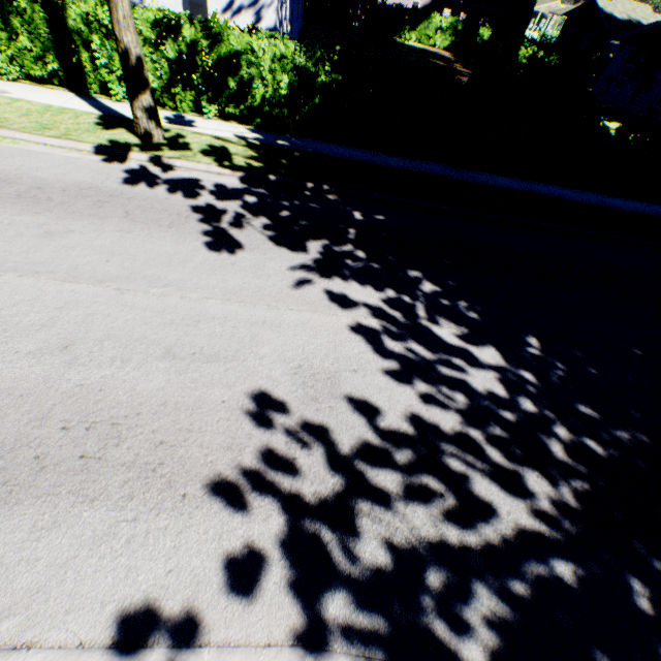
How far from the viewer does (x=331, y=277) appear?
20.4ft

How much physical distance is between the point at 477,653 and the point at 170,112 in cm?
1326

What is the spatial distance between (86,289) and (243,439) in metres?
3.44

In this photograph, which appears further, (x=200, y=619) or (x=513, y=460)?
(x=513, y=460)

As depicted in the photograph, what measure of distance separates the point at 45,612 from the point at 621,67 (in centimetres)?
4179

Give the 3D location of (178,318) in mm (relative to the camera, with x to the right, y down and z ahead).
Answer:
(-2276, -177, 4938)

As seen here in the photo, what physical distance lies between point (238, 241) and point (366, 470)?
480 cm

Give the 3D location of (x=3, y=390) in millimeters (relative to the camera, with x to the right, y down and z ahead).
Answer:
(-3769, 697, 3811)

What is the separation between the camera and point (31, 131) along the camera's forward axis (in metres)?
7.68

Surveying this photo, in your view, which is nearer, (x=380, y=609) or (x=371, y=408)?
(x=380, y=609)

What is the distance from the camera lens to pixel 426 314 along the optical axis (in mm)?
5977

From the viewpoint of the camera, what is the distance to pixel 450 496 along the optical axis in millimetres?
3891

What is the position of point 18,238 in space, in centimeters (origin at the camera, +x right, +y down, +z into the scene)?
(-517, -153, 547)

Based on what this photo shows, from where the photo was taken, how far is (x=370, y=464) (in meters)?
3.98

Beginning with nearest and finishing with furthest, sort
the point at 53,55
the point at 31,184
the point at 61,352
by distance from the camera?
the point at 61,352
the point at 31,184
the point at 53,55

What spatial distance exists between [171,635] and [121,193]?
24.3ft

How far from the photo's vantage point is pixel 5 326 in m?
4.35

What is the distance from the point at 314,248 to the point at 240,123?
6427 mm

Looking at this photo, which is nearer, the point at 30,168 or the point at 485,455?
the point at 485,455

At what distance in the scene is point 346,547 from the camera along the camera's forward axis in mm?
3369

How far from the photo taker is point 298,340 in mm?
5070

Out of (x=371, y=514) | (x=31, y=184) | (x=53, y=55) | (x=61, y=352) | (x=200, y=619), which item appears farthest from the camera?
(x=53, y=55)

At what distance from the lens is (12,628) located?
104 inches
